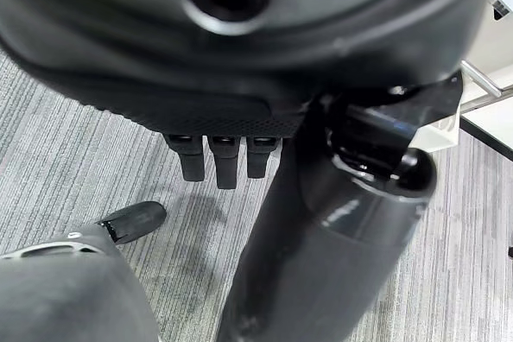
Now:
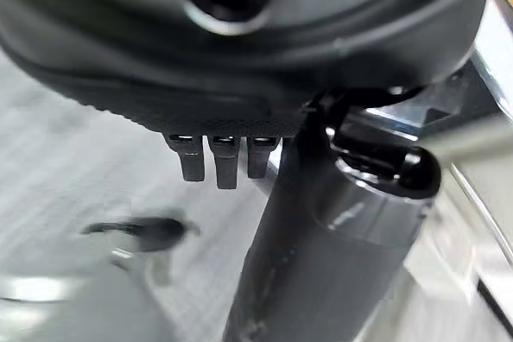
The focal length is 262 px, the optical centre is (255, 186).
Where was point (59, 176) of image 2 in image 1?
[44, 205]
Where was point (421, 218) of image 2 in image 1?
on the gripper
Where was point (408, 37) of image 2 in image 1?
on the gripper
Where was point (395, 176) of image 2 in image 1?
on the gripper
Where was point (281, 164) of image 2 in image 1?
on the gripper
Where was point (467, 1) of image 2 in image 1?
on the gripper
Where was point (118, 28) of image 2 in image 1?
on the gripper
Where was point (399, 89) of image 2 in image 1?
on the gripper
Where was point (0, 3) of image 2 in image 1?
on the gripper
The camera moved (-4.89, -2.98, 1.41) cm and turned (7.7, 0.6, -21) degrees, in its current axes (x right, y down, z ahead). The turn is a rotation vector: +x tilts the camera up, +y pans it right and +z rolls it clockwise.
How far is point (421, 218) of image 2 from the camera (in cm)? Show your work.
Same point in image 1: it moves with the camera, so can't triangulate
Depth ≈ 6.1 cm
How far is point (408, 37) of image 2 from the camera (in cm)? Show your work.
Same point in image 1: it moves with the camera, so can't triangulate
Depth ≈ 4.8 cm
